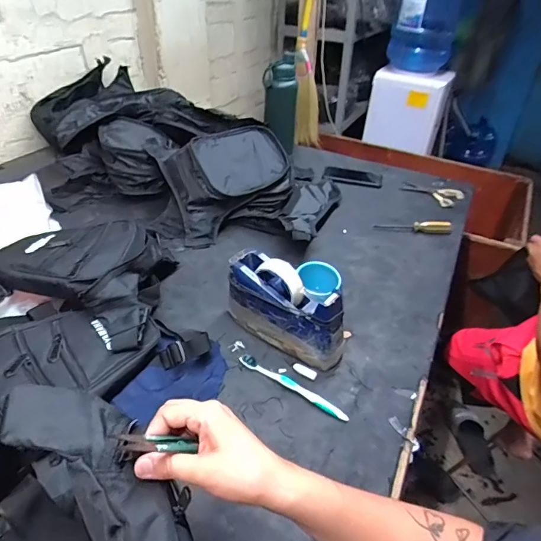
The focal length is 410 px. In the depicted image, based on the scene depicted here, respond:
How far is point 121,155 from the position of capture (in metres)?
0.931

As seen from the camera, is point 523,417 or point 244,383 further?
point 523,417

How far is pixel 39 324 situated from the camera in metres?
0.597

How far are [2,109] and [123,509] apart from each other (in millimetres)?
1216

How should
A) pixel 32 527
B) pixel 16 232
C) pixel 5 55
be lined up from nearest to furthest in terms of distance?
pixel 32 527, pixel 16 232, pixel 5 55

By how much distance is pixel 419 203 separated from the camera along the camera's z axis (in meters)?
1.068

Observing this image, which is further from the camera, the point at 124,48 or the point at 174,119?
the point at 124,48

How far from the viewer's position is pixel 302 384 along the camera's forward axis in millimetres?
588

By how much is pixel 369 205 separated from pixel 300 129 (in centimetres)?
98.3

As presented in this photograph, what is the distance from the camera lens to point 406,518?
331mm

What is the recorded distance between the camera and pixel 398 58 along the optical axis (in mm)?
1716

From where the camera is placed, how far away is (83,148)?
39.65 inches

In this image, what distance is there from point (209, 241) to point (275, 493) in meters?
0.632

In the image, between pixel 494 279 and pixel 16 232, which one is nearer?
pixel 16 232

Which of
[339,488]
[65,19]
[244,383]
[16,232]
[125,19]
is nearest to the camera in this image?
[339,488]

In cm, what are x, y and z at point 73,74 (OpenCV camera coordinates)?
(-61.8, -61.3, 127.2)

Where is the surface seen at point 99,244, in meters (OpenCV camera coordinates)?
(-0.281, -0.042, 0.667)

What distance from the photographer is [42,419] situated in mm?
322

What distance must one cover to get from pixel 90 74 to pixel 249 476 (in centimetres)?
135.5

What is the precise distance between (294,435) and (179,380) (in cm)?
18.4

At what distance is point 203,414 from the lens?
321 millimetres

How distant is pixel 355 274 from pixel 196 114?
2.152ft

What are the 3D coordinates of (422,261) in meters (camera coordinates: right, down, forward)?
(0.320, -0.018, 0.856)
